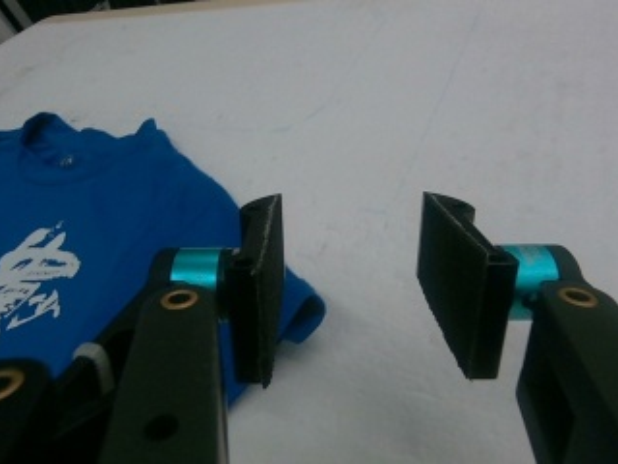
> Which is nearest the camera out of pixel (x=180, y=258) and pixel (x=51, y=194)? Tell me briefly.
Pixel (x=180, y=258) is the nearer one.
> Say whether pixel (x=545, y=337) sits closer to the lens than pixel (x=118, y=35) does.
Yes.
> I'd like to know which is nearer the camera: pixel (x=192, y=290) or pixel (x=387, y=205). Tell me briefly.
Pixel (x=192, y=290), it seems.
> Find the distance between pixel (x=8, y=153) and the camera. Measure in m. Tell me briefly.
The depth is 0.340 meters.
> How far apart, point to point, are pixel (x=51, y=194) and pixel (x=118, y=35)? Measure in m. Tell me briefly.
Looks like 0.299 meters.
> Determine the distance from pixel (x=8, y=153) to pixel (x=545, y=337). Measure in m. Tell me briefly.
Estimated: 0.401 meters.
